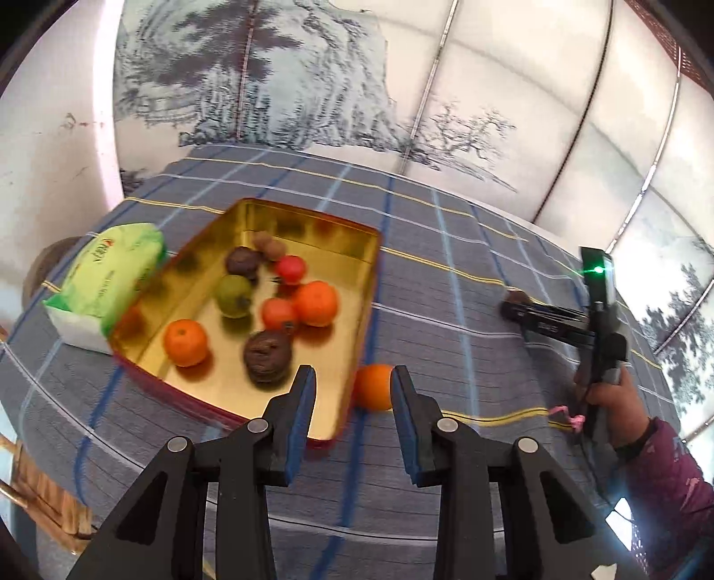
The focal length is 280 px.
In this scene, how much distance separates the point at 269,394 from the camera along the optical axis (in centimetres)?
19.5

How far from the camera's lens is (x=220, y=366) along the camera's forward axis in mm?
199

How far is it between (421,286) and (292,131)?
59.9 cm

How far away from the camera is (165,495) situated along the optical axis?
41 mm

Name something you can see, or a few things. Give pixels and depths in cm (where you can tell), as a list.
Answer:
- orange (373,386): 18.8 cm
- wooden chair (40,495)

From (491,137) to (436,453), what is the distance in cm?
83.8

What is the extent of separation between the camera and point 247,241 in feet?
1.023

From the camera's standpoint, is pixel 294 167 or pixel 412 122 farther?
pixel 412 122

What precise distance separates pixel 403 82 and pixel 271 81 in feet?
1.122

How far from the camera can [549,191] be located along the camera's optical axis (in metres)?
0.683

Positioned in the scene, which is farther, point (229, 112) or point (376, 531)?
point (229, 112)

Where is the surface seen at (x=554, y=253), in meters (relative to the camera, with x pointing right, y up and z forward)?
(0.509, 0.128, 0.558)

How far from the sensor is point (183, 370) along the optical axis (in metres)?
0.186

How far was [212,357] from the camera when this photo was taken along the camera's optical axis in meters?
0.202

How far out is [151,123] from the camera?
0.522 meters

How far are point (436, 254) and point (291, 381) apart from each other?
280mm

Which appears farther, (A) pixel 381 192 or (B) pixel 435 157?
(B) pixel 435 157

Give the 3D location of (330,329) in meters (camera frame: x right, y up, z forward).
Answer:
(-0.023, -0.024, 0.251)
